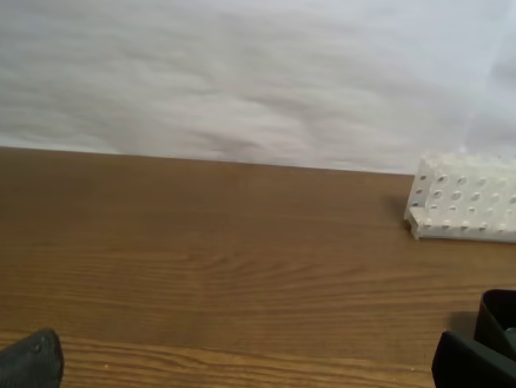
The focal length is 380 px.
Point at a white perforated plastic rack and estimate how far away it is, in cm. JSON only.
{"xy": [484, 198], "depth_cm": 43.7}
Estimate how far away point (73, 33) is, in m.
0.562
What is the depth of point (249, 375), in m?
0.290
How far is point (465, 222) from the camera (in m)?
0.454
